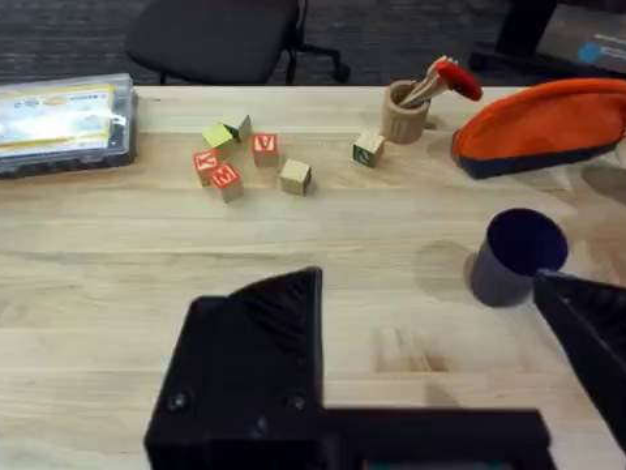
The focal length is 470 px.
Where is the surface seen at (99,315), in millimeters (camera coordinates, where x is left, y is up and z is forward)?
(235, -88, 528)

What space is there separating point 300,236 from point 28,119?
387 millimetres

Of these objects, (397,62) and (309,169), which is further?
(397,62)

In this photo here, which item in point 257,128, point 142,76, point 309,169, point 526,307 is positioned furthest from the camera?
point 142,76

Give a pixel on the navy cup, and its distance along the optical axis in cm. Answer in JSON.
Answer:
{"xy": [517, 255], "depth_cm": 50.5}

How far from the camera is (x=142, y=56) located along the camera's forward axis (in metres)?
1.368

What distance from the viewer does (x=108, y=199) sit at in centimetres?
60.4

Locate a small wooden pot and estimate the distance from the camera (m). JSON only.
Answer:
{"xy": [406, 115], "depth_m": 0.591}

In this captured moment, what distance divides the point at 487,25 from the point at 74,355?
211.1cm

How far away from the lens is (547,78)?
1.872 metres

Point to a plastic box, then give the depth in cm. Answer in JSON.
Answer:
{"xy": [55, 120], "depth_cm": 61.9}

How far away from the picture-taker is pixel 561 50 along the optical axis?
183.4cm

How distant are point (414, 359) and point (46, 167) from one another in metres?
0.512

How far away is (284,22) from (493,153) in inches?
40.51

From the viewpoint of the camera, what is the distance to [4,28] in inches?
82.04

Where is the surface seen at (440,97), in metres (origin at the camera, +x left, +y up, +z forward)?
(-0.182, 0.197, 0.677)

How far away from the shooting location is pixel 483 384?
482 millimetres

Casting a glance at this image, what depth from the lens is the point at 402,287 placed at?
536 mm

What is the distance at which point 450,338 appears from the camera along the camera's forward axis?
1.660 ft

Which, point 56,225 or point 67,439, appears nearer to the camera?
point 67,439
